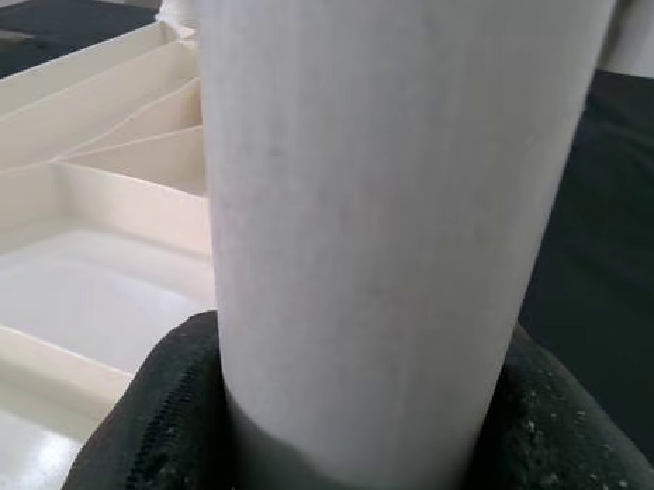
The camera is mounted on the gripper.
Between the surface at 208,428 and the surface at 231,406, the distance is 0.004 meters.
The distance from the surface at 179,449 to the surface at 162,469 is 0.003 meters.
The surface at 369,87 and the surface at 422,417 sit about 0.035 meters from each other.
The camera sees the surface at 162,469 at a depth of 0.059 meters.
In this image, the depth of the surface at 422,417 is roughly 0.061 meters.
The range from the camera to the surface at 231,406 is 0.070 meters.
